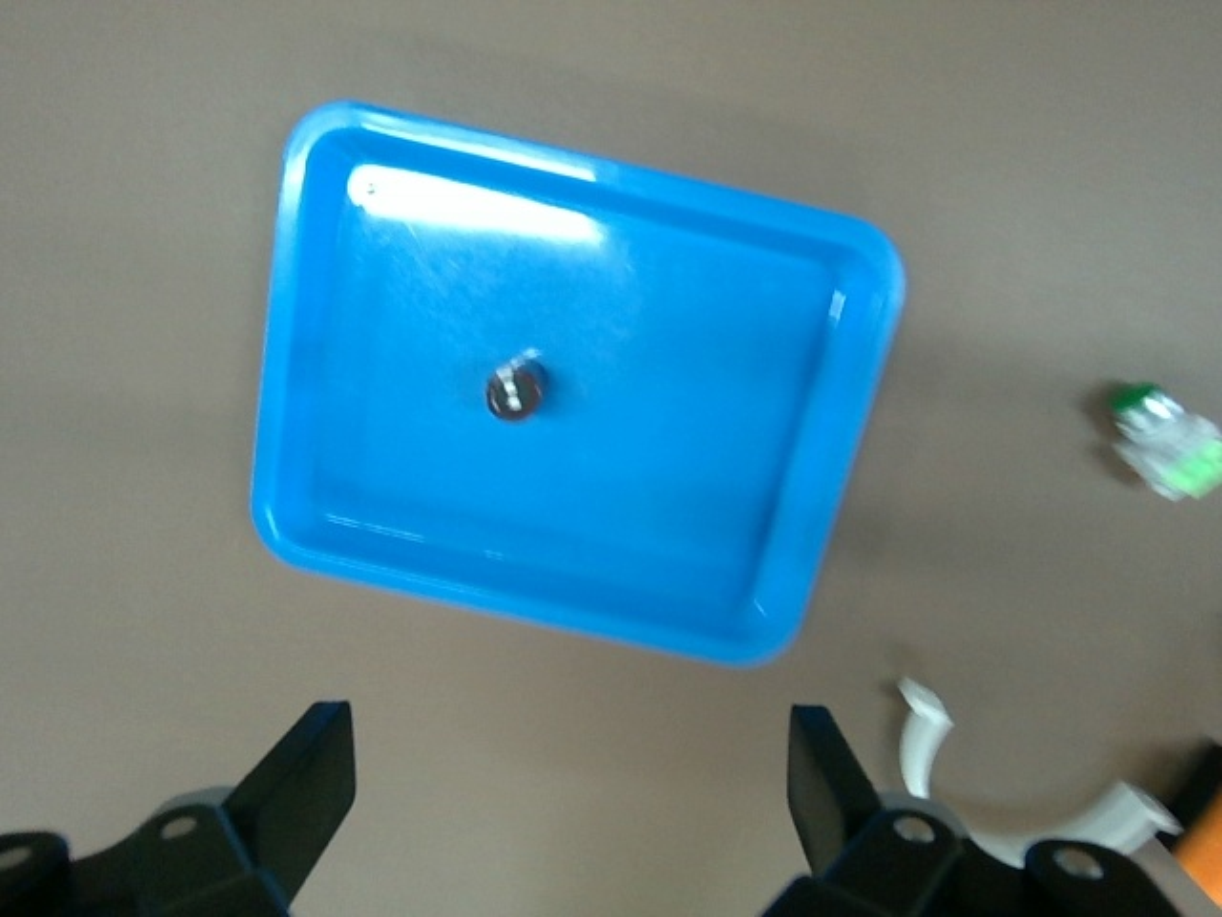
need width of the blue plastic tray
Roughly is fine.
About 13 in.
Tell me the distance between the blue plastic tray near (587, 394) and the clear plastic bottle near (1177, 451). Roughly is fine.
About 13 in.
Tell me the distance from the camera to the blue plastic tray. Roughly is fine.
About 17 in.
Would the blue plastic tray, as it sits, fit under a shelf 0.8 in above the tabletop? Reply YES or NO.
NO.
